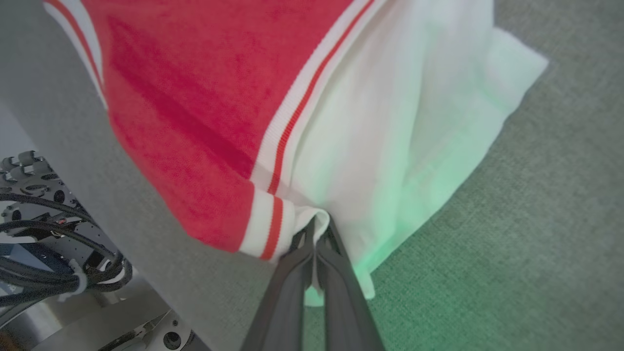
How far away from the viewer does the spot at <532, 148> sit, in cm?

around 8.9 cm

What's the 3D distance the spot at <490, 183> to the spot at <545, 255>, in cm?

around 3.4 cm

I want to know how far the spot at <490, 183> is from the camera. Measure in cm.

around 9.2 cm

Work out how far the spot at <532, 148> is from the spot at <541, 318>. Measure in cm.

around 6.5 cm

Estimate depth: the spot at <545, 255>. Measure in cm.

around 8.8 cm

